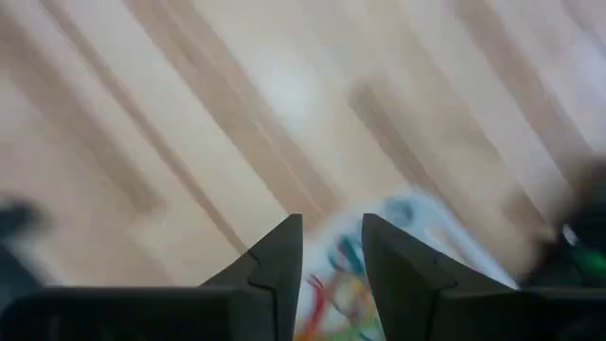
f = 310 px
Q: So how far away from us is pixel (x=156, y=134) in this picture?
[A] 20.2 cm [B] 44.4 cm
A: A
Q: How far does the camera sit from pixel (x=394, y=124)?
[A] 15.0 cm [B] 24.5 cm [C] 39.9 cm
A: B
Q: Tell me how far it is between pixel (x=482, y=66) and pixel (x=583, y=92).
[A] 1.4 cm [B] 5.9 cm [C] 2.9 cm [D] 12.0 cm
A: D
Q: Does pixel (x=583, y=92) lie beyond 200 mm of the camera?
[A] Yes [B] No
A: A
